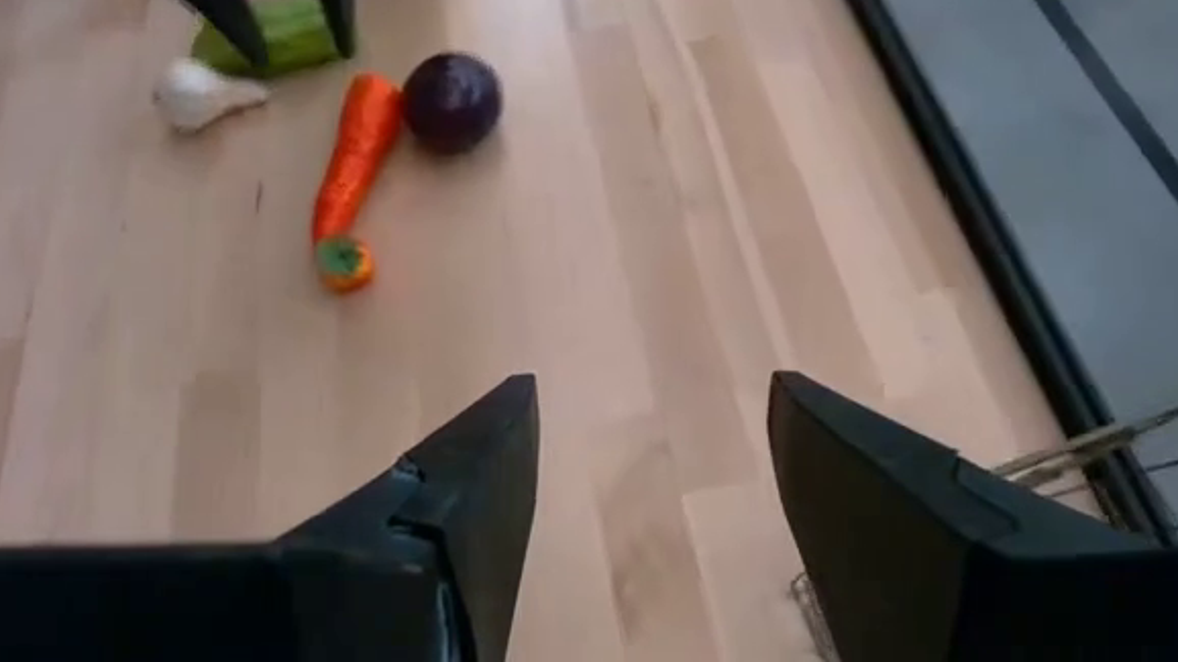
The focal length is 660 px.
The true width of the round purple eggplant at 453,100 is 6.8 cm.
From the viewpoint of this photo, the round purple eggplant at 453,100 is 44.3 cm away.
